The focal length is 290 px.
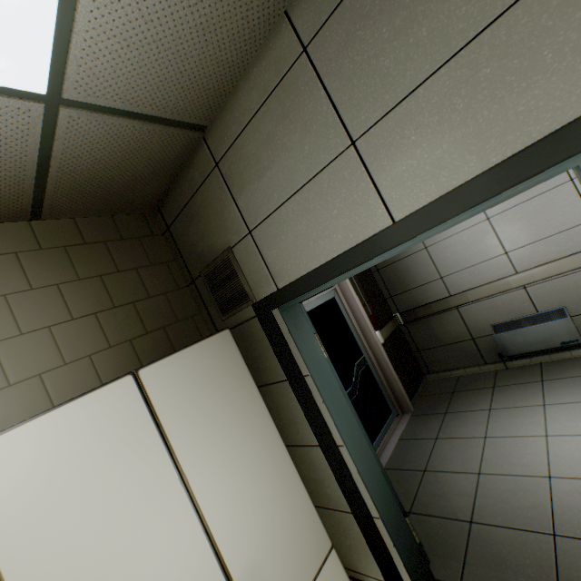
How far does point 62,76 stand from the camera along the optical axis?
1172mm

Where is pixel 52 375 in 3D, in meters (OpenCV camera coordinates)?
(-1.38, 0.49, 1.68)

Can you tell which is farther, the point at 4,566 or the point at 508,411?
the point at 508,411

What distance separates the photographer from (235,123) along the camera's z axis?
168cm

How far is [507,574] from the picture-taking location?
1.79 m

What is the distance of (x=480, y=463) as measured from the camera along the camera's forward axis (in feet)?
8.75

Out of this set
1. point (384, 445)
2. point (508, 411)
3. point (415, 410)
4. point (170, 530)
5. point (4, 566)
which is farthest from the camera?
point (415, 410)

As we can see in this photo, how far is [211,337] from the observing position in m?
1.74

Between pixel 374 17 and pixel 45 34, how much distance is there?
47.0 inches

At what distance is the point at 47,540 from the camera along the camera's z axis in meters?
1.03

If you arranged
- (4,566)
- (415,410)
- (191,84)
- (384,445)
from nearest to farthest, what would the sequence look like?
(4,566) < (191,84) < (384,445) < (415,410)

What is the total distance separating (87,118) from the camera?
4.52 feet

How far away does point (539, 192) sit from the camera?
3.32 m

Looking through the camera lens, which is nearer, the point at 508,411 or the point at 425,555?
the point at 425,555

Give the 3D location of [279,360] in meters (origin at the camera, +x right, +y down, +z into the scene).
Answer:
(-0.08, 0.48, 1.97)

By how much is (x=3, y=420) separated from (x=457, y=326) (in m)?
4.78

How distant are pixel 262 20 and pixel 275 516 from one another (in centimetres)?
250

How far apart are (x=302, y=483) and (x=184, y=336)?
1.33 metres

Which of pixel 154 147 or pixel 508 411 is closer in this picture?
pixel 154 147

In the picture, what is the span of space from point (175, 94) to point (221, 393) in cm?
161

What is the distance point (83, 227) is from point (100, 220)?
0.43ft

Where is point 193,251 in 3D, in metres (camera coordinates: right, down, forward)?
(-0.75, -0.31, 2.26)

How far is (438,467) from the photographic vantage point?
2.85 m
